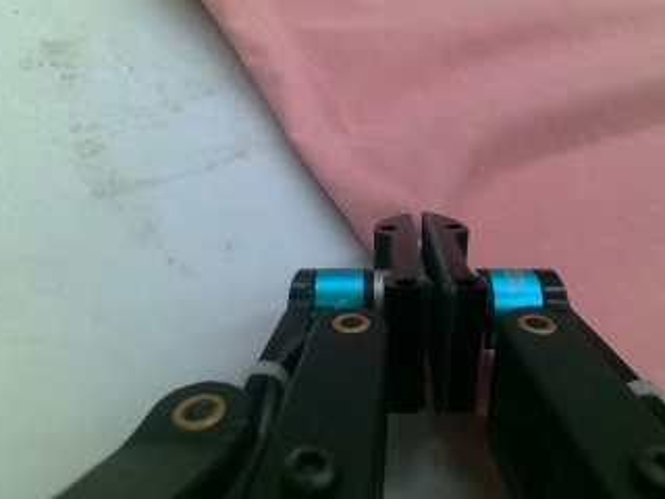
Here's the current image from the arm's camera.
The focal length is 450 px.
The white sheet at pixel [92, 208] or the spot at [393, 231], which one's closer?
The spot at [393, 231]

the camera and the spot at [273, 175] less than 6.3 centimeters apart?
No

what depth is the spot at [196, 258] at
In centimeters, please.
11.5 centimeters

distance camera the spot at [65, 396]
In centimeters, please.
9.4 centimeters

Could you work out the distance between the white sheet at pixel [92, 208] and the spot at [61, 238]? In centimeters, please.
1.0 centimeters

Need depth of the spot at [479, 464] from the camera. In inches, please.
3.6 inches

